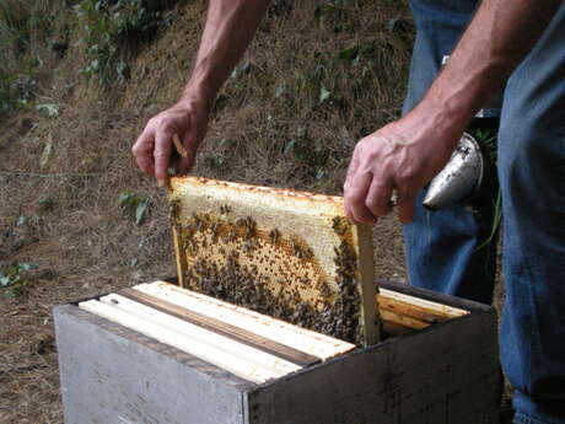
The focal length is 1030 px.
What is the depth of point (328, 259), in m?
1.431
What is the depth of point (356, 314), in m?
1.411
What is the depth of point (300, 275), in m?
1.484
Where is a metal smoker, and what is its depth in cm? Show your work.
Location: (457, 176)
Edge pixels: (434, 209), (478, 144)
Apparent size = sqrt((478 - 434)**2 + (209 - 144)**2) = 78 px
Real size ~ 13.4 cm
Distance from the camera = focal length * real size / apparent size = 1030 * 13.4 / 78 = 176.9 cm
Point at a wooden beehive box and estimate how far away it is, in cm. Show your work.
Location: (268, 353)
Edge pixels: (58, 323), (496, 342)
Apparent size = sqrt((496 - 58)**2 + (342 - 323)**2) = 438 px
Real size ~ 61.6 cm
Distance from the camera = focal length * real size / apparent size = 1030 * 61.6 / 438 = 144.9 cm
